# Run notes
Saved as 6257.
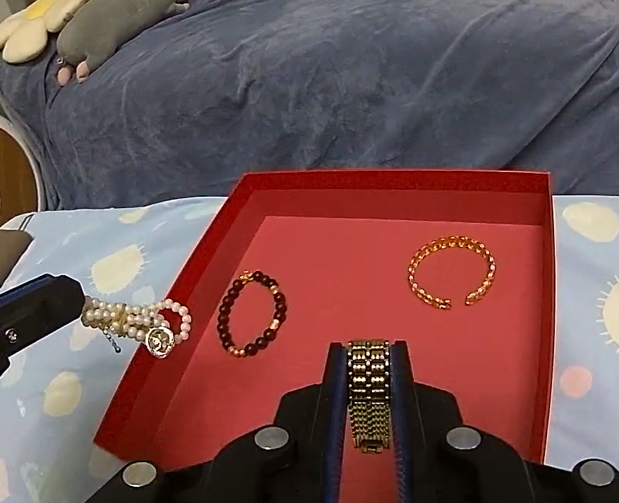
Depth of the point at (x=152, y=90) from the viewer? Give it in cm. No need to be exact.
~87 cm
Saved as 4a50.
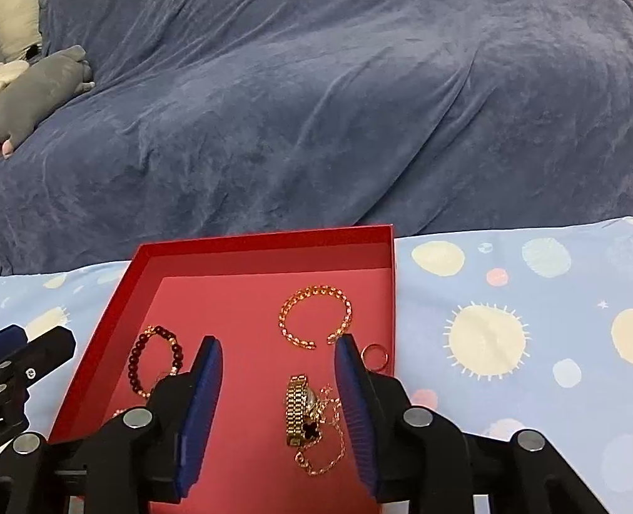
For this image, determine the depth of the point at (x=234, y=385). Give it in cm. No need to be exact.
~28 cm
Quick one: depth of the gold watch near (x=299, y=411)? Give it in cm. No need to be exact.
~25 cm
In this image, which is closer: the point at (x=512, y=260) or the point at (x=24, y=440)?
the point at (x=24, y=440)
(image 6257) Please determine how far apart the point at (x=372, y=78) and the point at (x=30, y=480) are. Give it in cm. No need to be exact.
~73 cm
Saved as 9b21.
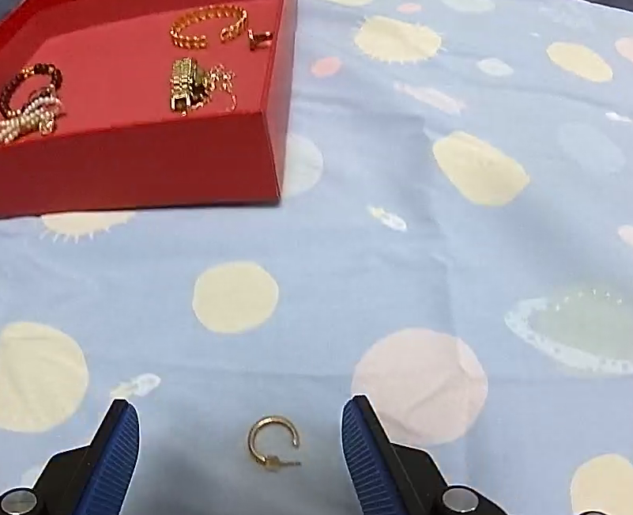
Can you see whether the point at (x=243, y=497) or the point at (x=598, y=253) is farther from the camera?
the point at (x=598, y=253)
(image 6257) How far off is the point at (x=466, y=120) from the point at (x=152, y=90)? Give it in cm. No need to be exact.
~66 cm
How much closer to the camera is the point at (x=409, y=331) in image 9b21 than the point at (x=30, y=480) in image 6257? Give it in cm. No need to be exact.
9 cm
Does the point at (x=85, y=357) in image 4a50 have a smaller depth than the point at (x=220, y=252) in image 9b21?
no
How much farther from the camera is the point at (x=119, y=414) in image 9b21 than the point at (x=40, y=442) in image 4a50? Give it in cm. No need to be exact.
4 cm
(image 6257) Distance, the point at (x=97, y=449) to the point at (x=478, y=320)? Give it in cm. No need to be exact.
~29 cm
